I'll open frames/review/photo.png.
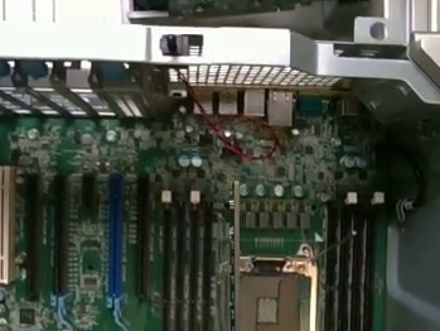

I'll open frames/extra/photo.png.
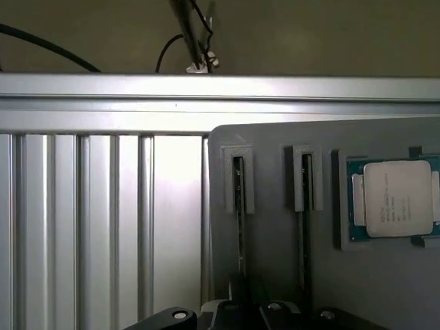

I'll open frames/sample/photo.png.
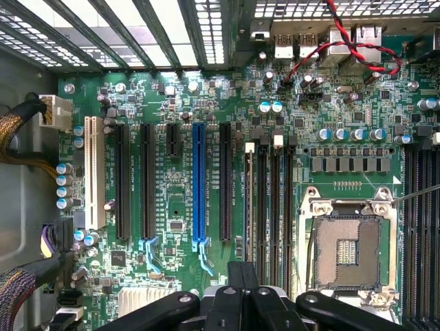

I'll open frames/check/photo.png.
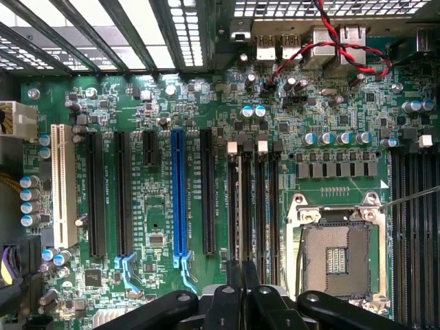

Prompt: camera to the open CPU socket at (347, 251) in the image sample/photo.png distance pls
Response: ~21.3 cm

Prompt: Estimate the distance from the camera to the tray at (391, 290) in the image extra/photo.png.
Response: ~17.8 cm

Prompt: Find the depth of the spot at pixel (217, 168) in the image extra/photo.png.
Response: ~17.4 cm

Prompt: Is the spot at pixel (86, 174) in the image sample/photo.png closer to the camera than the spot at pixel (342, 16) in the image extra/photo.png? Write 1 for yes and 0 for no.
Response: 1

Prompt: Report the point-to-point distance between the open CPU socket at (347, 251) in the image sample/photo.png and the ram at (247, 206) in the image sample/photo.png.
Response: ~8.7 cm

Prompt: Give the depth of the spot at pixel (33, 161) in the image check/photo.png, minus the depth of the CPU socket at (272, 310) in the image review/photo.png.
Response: -17.9 cm

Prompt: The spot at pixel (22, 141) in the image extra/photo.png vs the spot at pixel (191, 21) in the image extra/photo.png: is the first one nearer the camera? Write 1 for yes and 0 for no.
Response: 1

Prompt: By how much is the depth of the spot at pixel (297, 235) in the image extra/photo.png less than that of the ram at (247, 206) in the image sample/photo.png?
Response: 3.6 cm

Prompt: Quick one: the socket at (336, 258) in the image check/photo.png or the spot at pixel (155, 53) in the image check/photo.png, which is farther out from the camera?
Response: the socket at (336, 258) in the image check/photo.png

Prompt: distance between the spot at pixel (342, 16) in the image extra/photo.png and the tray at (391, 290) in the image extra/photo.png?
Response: ~111.3 cm

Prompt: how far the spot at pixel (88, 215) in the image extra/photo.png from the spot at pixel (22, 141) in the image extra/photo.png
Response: ~6.3 cm

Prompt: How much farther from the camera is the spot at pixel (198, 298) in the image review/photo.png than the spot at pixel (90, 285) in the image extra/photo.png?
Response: 18.2 cm

